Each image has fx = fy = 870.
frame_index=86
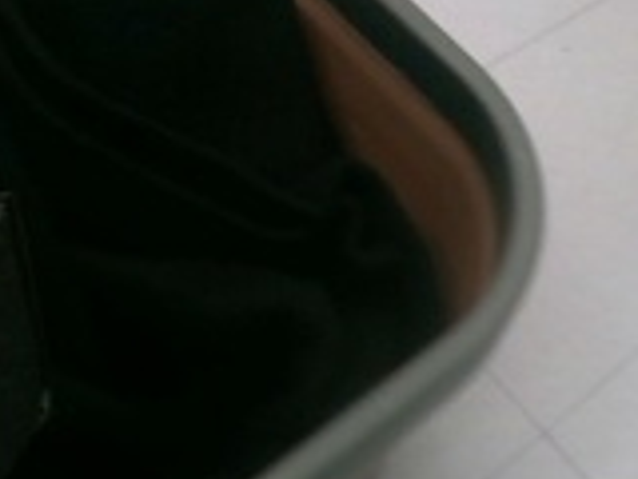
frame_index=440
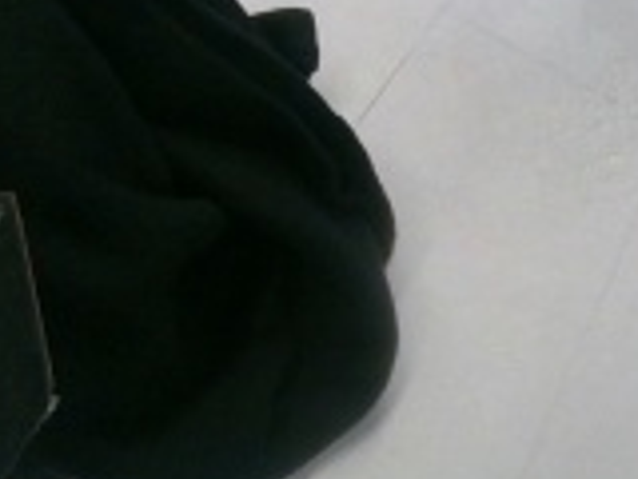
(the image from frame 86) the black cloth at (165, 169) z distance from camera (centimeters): 12.9
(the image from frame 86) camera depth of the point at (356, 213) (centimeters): 13.8
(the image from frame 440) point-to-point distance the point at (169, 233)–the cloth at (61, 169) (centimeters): 2.3
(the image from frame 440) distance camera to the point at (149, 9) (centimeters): 17.4
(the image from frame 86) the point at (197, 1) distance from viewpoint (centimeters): 14.0
